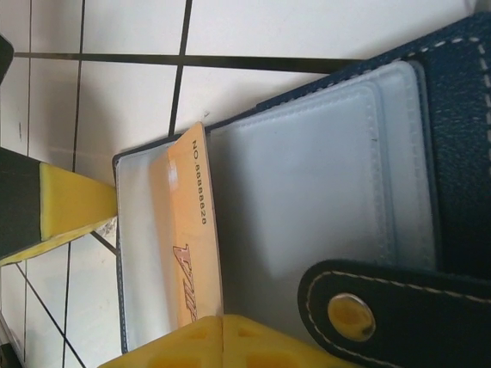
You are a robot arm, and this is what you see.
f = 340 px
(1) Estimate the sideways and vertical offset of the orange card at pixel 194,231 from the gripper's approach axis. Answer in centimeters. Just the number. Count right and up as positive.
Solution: (-0.8, 2.1)
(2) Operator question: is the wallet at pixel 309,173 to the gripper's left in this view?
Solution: no
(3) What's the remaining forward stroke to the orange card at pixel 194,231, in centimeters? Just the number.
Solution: 2.0
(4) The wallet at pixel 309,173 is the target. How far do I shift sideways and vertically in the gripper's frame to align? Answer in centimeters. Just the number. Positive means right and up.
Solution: (2.0, 4.5)
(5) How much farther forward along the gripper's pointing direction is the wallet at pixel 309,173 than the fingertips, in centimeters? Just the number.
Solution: 0.6
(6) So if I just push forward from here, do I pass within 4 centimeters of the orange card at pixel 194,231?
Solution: yes
